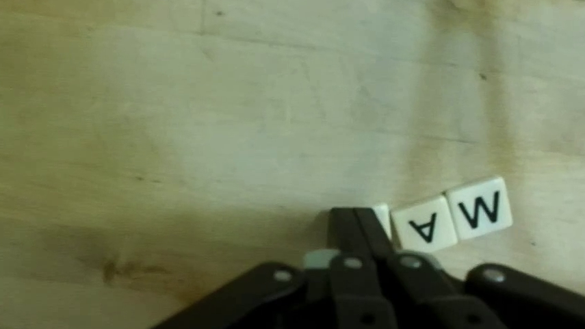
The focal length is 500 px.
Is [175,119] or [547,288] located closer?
[547,288]

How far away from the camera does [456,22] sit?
0.519ft

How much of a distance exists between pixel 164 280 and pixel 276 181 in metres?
0.06

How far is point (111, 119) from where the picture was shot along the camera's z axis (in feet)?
0.53

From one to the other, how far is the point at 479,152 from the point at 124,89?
0.385 feet

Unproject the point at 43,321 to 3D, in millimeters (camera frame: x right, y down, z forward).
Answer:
(-95, 60, 183)

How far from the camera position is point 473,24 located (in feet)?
0.52

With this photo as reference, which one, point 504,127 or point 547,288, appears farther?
point 504,127

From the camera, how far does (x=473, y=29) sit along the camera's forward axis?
0.522ft

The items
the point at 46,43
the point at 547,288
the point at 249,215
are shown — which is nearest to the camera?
the point at 547,288

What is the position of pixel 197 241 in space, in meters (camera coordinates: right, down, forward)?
(-0.034, 0.027, 0.176)

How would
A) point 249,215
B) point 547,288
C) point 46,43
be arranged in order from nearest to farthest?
point 547,288
point 46,43
point 249,215

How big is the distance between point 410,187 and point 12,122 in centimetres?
13.4

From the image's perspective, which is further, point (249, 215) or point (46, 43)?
point (249, 215)

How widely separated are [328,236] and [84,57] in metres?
0.10

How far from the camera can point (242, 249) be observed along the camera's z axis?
178 mm

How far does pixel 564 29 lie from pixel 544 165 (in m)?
0.04

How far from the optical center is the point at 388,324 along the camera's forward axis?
9.5 centimetres

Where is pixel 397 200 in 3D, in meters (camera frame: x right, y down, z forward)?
(0.036, 0.012, 0.175)

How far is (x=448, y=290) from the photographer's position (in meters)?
0.12

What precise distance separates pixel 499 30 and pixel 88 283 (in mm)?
163

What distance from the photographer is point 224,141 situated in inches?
6.52

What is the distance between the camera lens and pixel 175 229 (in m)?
0.17
